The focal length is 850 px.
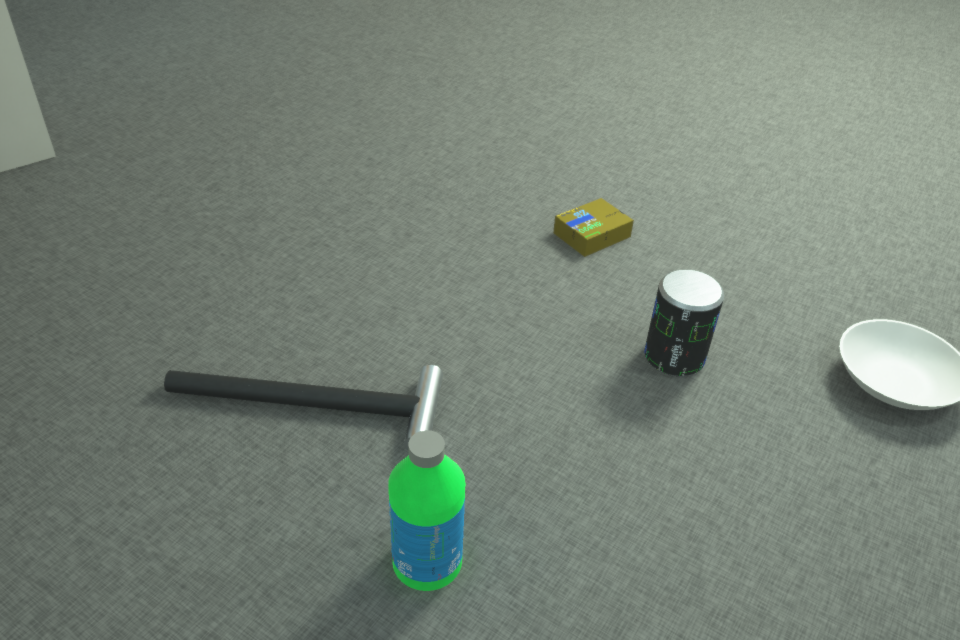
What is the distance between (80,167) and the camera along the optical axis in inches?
51.87

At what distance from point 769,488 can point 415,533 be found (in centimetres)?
39.5

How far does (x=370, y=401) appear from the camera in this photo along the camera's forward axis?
93.4cm

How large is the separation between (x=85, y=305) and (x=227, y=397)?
270 millimetres

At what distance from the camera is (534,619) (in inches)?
30.29

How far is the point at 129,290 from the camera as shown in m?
1.10

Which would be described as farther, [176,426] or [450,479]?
[176,426]

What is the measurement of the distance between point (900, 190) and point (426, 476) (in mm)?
1025

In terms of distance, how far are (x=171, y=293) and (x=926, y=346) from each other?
948 mm

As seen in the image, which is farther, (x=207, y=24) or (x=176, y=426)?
(x=207, y=24)

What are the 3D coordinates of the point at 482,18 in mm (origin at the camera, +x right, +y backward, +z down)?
(5, -1829, -650)

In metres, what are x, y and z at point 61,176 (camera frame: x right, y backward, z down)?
(-0.639, -1.296, -0.219)

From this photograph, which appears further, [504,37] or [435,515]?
[504,37]

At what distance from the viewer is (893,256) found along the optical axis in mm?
1218

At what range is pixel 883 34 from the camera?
6.052 feet

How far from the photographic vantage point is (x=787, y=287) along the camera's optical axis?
1154 mm

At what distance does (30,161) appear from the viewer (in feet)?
4.31
